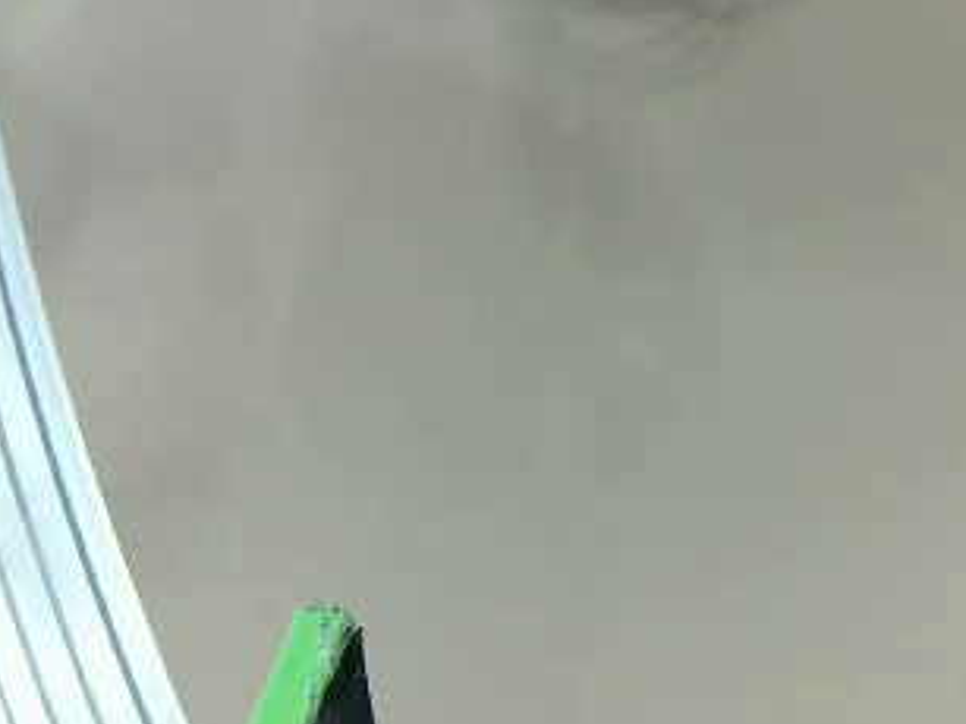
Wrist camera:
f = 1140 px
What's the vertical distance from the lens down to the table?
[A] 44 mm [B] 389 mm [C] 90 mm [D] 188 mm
[B]

